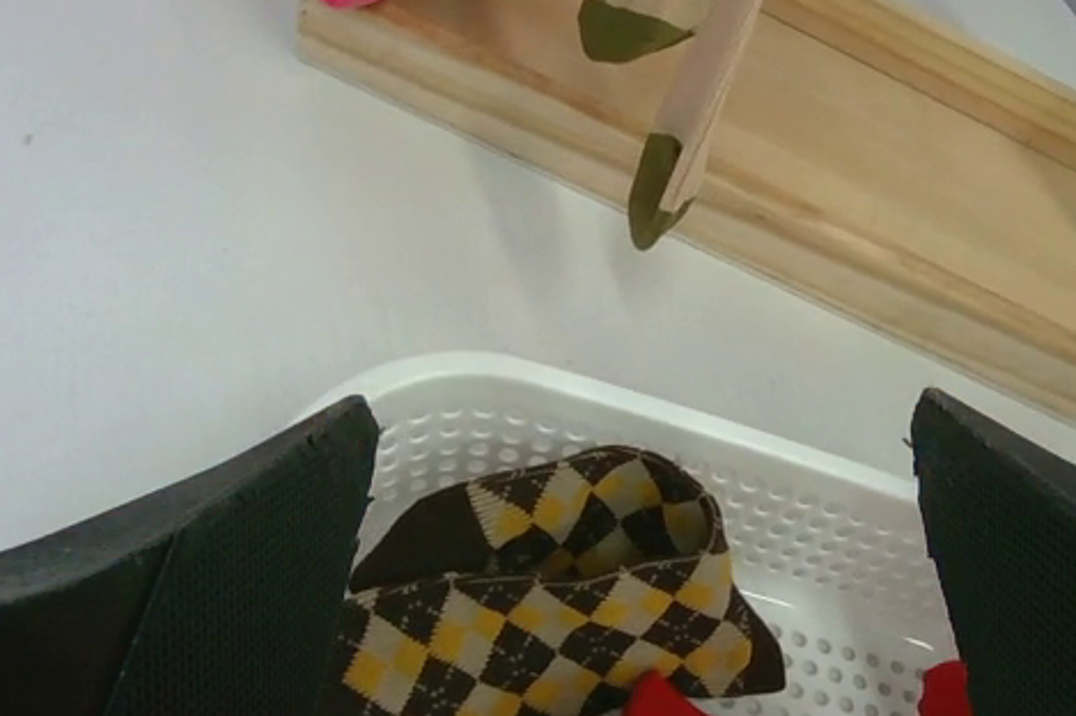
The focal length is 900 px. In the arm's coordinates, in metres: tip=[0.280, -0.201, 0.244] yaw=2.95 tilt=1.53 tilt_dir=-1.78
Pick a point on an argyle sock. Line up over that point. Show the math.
Argyle sock: pixel (508, 616)
Going straight down, the gripper lands at: (442, 702)
Error right in the image ≈ 0.016 m
Error up in the image ≈ 0.026 m
Image right, in the arm's axes = (cos(yaw), sin(yaw)) = (cos(2.95), sin(2.95)) = (-0.982, 0.190)
Image up, in the arm's axes = (-sin(yaw), cos(yaw)) = (-0.190, -0.982)
Move = error right × image right + error up × image up = 0.016 × (-0.982, 0.190) + 0.026 × (-0.190, -0.982) = (-0.021, -0.022) m
Target = tip + move = (0.280, -0.201) + (-0.021, -0.022) = (0.259, -0.223) m
Length of the move = √((-0.021)² + (-0.022)²) = 0.030 m
Already lined up (within 0.02 m)? 0.030 ≥ 0.02, so no
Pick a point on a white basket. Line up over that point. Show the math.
White basket: pixel (833, 570)
Going straight down, the gripper lands at: (442, 702)
Error right in the image ≈ 0.155 m
Error up in the image ≈ 0.063 m
Image right, in the arm's axes = (cos(yaw), sin(yaw)) = (cos(2.95), sin(2.95)) = (-0.982, 0.190)
Image up, in the arm's axes = (-sin(yaw), cos(yaw)) = (-0.190, -0.982)
Move = error right × image right + error up × image up = 0.155 × (-0.982, 0.190) + 0.063 × (-0.190, -0.982) = (-0.164, -0.032) m
Target = tip + move = (0.280, -0.201) + (-0.164, -0.032) = (0.116, -0.233) m
Length of the move = √((-0.164)² + (-0.032)²) = 0.167 m
Already lined up (within 0.02 m)? 0.167 ≥ 0.02, so no
